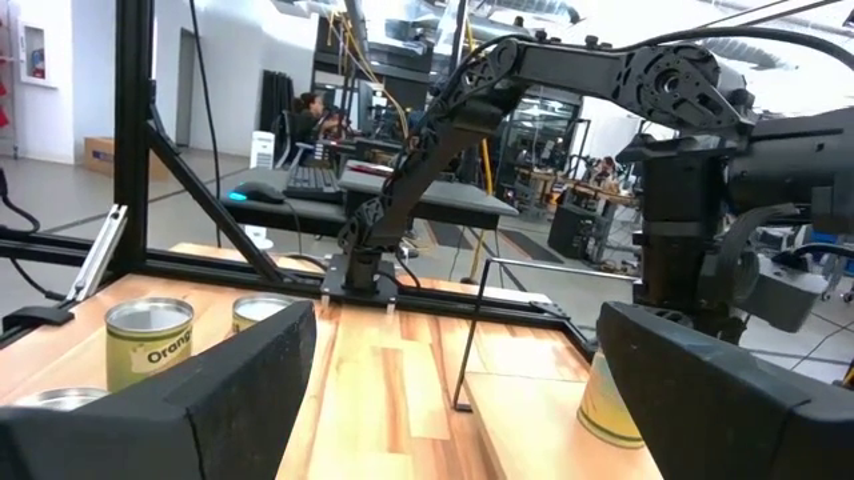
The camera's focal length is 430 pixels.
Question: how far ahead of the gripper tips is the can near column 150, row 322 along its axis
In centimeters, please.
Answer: 22.2 centimeters.

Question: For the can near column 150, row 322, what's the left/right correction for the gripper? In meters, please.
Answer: Left by 0.244 meters.

